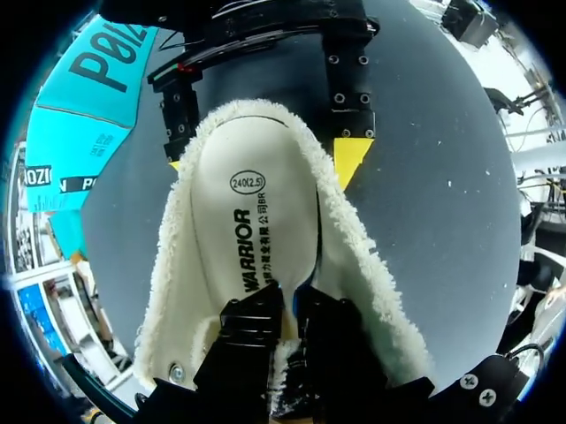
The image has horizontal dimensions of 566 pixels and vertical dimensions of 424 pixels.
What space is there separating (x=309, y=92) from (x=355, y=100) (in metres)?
0.055

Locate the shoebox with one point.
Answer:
(80, 116)

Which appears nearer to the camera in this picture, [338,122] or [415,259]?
[338,122]

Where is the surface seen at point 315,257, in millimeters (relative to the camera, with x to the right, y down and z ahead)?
(15, 21, 97)

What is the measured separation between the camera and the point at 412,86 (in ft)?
0.297

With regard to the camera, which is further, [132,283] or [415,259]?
[132,283]

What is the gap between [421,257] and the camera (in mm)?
99

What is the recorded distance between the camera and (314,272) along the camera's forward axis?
9.9 cm

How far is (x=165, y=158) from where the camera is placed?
13.9cm

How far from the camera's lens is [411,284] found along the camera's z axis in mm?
101

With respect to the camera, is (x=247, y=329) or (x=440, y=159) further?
(x=440, y=159)

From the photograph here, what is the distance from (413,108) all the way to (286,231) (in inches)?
4.84

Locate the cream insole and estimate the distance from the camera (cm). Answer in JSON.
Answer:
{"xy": [253, 221], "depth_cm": 9.4}

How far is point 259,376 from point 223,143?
98mm

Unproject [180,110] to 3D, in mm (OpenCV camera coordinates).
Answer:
(-60, -60, 81)

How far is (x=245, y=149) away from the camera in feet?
0.280

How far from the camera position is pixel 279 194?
0.091 m

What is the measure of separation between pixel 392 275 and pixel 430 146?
9.1 centimetres

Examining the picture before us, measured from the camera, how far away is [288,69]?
0.362 ft
